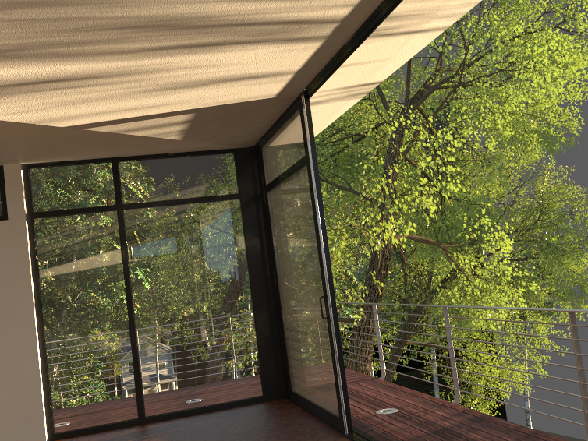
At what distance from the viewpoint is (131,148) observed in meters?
5.88

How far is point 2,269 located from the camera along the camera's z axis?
6158 millimetres

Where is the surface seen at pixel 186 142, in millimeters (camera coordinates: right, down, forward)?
(-904, -657, 5864)

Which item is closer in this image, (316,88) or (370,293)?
(316,88)

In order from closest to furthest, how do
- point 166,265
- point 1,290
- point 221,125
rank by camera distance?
point 221,125, point 1,290, point 166,265

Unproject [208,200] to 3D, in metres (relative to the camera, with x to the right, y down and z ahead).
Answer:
(-0.83, -0.19, 6.75)

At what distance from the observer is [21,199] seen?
6.25 metres

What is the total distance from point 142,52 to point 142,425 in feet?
13.5

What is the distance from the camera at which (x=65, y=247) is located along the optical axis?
640cm

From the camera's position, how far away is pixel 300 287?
5723 mm

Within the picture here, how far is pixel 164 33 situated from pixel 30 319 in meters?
3.93

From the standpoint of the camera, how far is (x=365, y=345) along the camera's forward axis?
9.89 metres

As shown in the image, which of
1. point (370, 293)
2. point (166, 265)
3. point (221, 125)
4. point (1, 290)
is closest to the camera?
point (221, 125)

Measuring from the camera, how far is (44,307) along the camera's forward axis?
20.7 feet

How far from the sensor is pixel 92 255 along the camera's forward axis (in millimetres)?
6446

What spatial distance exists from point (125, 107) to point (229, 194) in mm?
2742

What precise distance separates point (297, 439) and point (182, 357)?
1.91 metres

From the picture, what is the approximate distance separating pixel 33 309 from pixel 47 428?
3.47ft

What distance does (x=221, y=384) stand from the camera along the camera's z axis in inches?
260

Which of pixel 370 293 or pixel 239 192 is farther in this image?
pixel 370 293

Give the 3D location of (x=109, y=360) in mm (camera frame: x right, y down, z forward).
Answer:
(-1678, 1274, 6388)

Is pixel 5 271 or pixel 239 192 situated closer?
pixel 5 271

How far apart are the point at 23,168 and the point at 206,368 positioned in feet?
8.17
